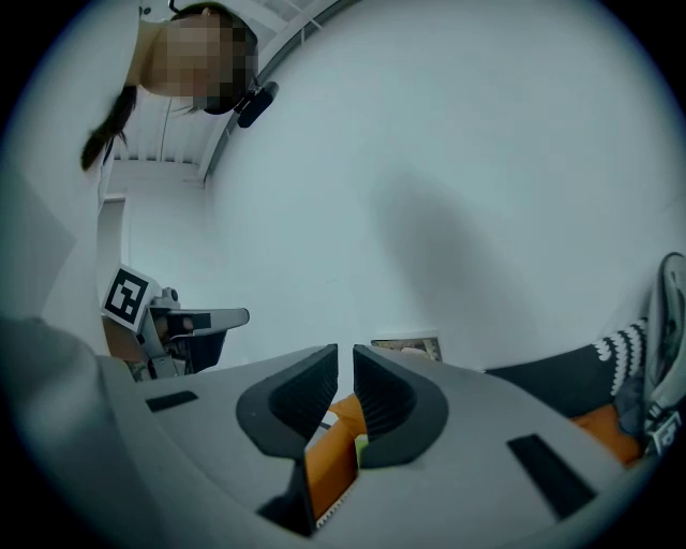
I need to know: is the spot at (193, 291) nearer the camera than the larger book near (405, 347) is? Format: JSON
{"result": false}
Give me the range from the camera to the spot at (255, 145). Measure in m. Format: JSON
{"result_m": 0.888}
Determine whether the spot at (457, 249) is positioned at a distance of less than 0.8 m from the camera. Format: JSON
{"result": true}
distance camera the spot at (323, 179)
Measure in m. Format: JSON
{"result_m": 0.585}
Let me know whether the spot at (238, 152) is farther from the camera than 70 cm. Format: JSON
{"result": true}
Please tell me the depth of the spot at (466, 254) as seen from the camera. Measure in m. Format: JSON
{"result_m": 0.353}
